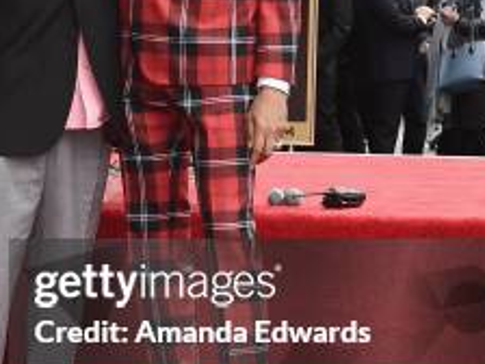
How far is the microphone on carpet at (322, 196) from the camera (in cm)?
449.2
